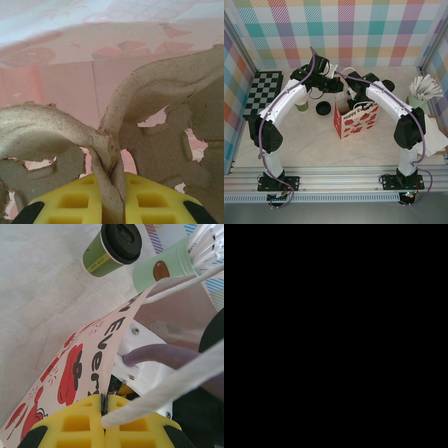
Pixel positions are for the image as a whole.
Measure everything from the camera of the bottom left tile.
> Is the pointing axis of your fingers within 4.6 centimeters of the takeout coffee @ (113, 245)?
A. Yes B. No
B
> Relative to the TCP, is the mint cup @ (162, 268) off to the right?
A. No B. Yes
B
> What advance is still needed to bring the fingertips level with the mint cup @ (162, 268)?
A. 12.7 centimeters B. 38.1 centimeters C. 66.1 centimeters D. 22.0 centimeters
B
